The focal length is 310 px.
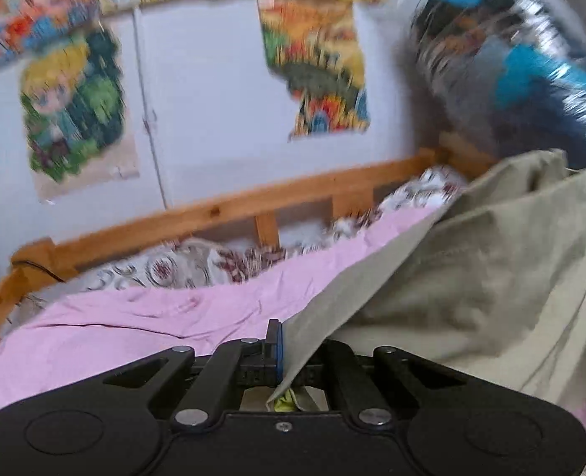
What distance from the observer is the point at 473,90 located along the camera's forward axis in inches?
21.35

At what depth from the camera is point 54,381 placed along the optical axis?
27.6 cm

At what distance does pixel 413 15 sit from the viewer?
0.626 meters

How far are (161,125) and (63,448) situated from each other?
68.5 centimetres

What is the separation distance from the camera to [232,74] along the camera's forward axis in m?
0.630

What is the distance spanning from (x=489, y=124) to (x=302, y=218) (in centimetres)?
49.0

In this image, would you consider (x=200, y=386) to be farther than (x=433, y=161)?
No

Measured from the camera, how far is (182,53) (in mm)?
573

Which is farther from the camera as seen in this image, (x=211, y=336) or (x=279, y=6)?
(x=279, y=6)

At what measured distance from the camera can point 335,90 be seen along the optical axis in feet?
2.382

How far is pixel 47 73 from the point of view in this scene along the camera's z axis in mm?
460

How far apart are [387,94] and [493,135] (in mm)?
332

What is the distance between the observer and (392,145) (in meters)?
0.835

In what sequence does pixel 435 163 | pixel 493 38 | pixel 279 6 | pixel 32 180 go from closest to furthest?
pixel 493 38
pixel 32 180
pixel 279 6
pixel 435 163

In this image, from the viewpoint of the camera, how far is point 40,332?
1.079ft

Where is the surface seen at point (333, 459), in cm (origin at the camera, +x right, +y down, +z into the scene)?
(0.8, 4.0, 4.6)

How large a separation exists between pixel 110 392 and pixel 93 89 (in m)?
0.701

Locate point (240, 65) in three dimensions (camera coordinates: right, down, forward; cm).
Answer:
(-11.6, -39.0, 62.8)

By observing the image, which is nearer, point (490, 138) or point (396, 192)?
point (490, 138)

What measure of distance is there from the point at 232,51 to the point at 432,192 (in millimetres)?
559

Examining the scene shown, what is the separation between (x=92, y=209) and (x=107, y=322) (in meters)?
0.341

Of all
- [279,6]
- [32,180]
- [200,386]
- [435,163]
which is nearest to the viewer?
[200,386]

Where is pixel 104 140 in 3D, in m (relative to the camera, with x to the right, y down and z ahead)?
(-0.406, -0.216, 0.569)
